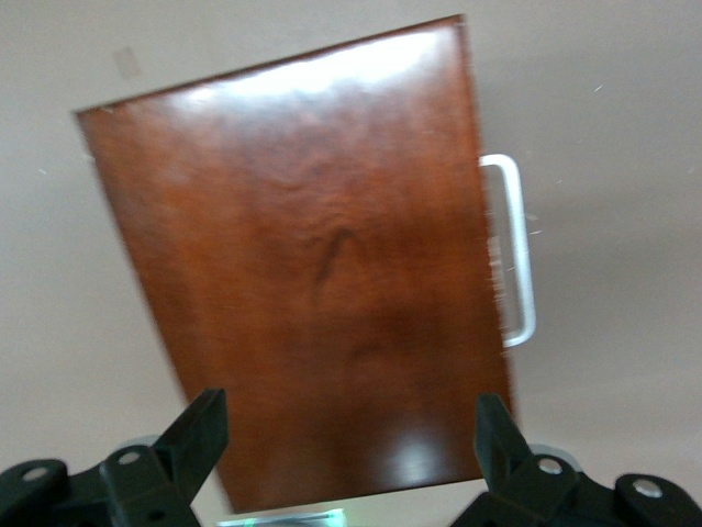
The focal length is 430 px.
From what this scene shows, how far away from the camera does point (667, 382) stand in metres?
0.54

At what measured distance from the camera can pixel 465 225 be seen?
28.7cm

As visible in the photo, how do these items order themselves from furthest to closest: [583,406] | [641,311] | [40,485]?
[583,406], [641,311], [40,485]

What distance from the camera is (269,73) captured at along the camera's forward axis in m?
0.27

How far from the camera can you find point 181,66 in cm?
46.4

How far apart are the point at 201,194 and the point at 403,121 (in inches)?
5.62

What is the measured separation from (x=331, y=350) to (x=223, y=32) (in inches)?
14.15

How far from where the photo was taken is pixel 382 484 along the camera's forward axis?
0.35m

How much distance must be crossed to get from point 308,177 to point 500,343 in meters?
0.18

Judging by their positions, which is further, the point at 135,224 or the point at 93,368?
the point at 93,368

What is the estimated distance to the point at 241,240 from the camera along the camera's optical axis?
29.7cm

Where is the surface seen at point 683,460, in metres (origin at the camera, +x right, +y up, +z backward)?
(0.457, -0.271, -0.573)

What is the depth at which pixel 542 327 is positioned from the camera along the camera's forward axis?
1.730 ft

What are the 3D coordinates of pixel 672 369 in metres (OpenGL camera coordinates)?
(0.412, -0.136, -0.535)

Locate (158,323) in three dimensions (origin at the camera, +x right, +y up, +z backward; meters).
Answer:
(-0.144, -0.045, -0.318)

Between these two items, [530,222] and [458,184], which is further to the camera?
[530,222]

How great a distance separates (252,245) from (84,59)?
0.35m

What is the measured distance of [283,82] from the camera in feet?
0.88

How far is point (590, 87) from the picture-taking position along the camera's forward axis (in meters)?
0.45

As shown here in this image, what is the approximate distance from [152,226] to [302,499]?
0.840ft

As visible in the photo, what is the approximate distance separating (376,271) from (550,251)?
297mm

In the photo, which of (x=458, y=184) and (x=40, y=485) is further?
(x=458, y=184)

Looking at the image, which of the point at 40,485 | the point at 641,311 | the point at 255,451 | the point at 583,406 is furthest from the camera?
the point at 583,406
